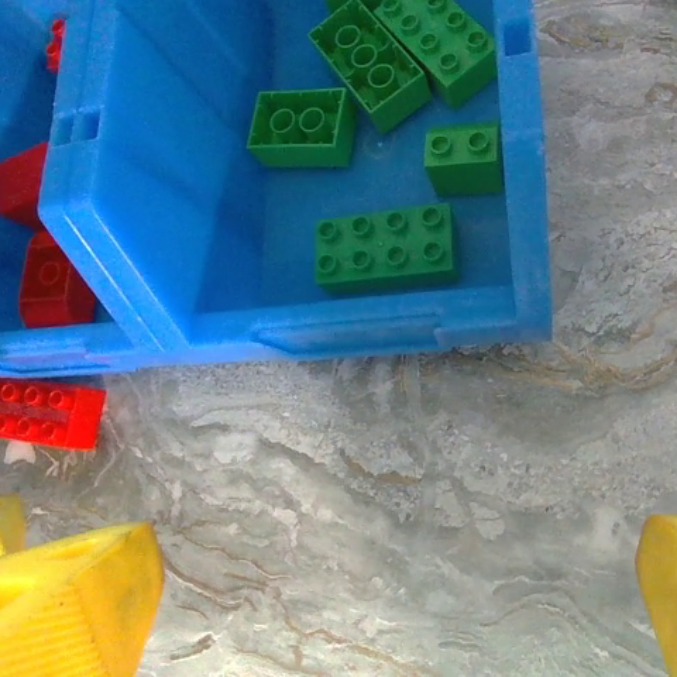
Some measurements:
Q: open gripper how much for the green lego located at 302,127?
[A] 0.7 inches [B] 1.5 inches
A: B
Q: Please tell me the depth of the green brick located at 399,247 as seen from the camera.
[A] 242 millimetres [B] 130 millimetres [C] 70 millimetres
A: A
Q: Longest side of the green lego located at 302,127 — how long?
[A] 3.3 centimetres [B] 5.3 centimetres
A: B
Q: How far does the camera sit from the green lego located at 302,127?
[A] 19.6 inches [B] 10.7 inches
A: B
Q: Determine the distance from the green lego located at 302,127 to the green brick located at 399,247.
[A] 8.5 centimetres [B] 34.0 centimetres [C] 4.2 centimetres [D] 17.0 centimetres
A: A
